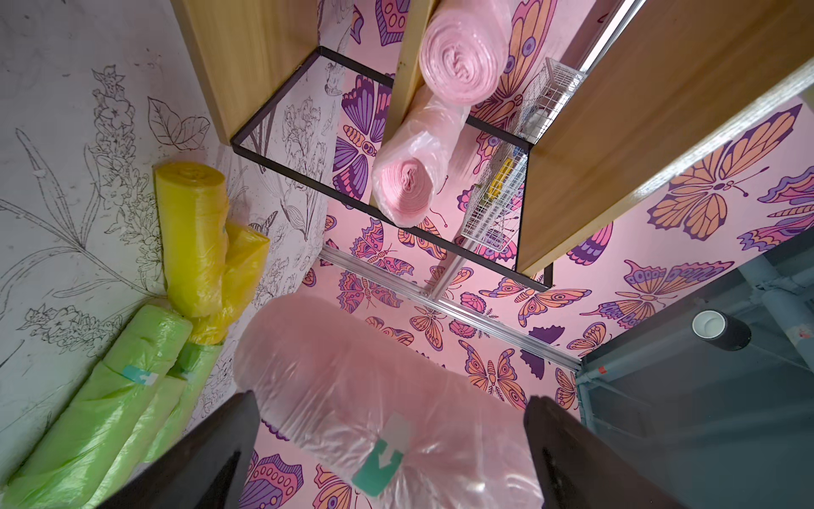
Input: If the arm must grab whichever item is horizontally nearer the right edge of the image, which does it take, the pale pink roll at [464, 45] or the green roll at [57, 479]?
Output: the pale pink roll
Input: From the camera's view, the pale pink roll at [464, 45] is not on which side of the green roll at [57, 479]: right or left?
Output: left
